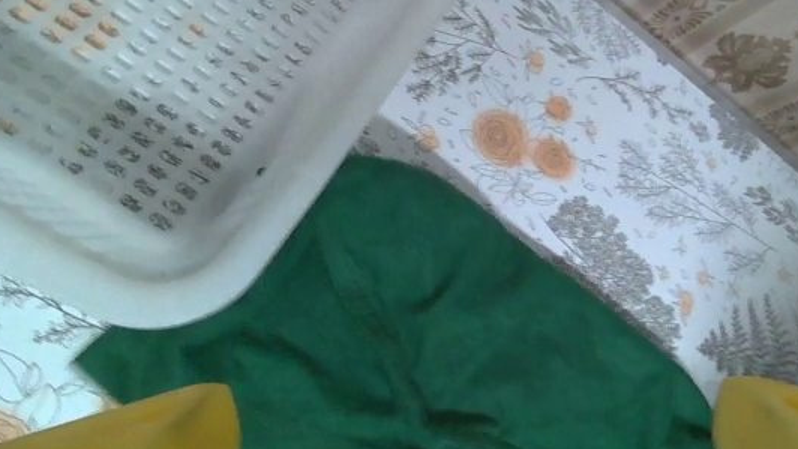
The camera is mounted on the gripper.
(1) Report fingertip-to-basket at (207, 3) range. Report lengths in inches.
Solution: ~11.9 inches
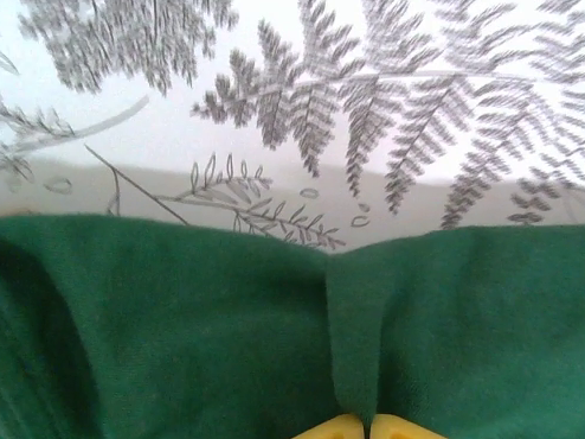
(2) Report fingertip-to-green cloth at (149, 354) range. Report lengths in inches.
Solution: ~2.6 inches
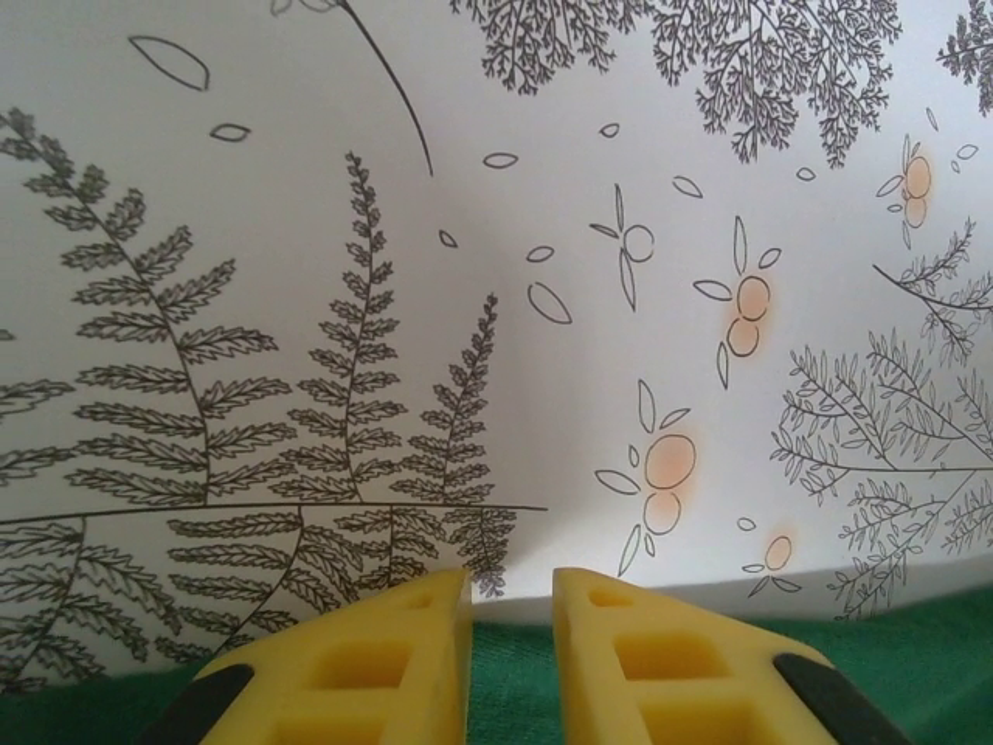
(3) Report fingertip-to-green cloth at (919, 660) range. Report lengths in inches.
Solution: ~5.1 inches
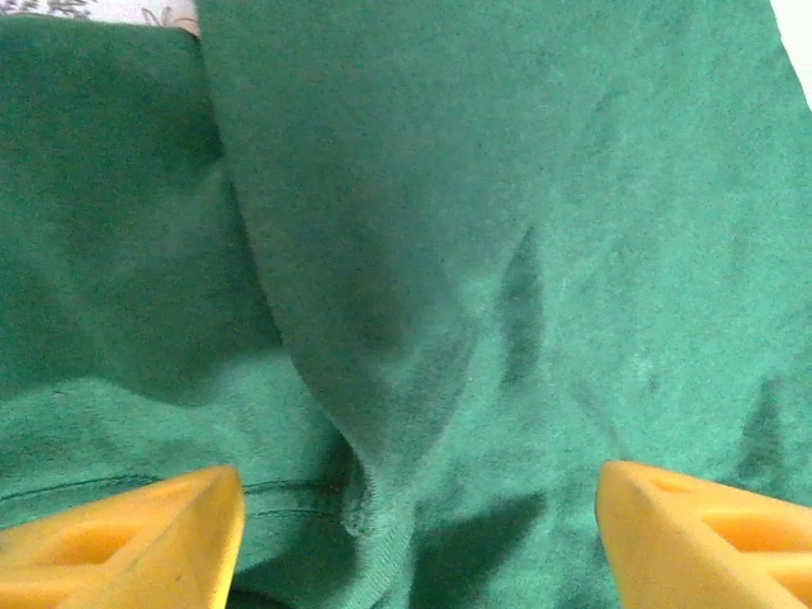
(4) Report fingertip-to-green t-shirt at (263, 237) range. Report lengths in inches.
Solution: ~2.5 inches
